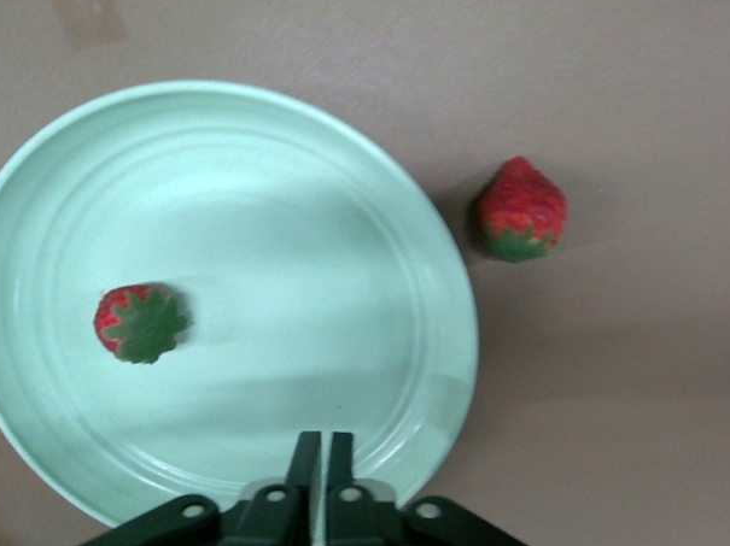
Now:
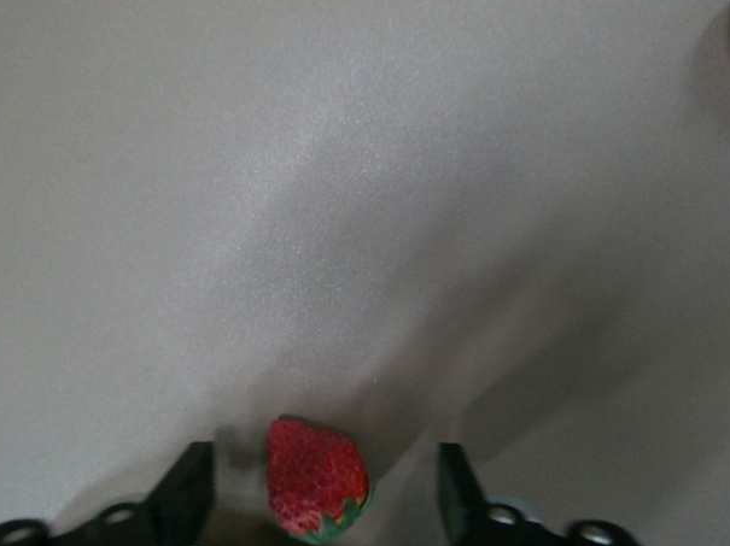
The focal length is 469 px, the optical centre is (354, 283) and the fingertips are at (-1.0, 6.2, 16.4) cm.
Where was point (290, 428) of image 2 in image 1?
[523, 164]
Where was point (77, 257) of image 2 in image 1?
out of view
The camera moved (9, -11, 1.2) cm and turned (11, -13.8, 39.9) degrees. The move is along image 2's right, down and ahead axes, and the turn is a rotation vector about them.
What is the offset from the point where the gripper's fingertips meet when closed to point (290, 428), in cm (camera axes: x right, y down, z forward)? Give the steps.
In image 1: (523, 164)
Lens distortion: small
Without the rotation = (523, 164) rotated by (-11, 13.8, -39.9) degrees = (546, 121)
Disparity in y = 121 − 428 = -307 px
Pixels from centre = 121 − 283 = -162 px
Depth = (focal length × move down − pixels from centre × move ahead) / disparity = (469 × (-11) − (-162) × 1.2) / (-307) = (-5159 − (-194.4)) / (-307) = -4964.6 / (-307) = 16.2 cm
Right of the camera = (x − centre x) × depth / focal length = (290 − 354) × 16.2 / 469 = -2.2 cm
Down from the camera = (y − centre y) × depth / focal length = (428 − 283) × 16.2 / 469 = 5.0 cm
Offset = (right, down, depth) − fingertips = (-2.2, 5.0, 16.2) − (-1.0, 6.2, 16.4) = (-1.2, -1.2, -0.2) cm
Between the fingers? maybe
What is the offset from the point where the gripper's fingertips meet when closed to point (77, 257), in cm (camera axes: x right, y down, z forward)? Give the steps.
In image 1: out of view, so can't triangulate
Estimated depth ≈ 15.9 cm
Right of the camera = (x − centre x) × depth / focal length = (77 − 354) × 15.9 / 469 = -9.4 cm
Down from the camera = (y − centre y) × depth / focal length = (257 − 283) × 15.9 / 469 = -0.9 cm
Offset = (right, down, depth) − fingertips = (-9.4, -0.9, 15.9) − (-1.0, 6.2, 16.4) = (-8.4, -7.1, -0.5) cm
Between the fingers? no
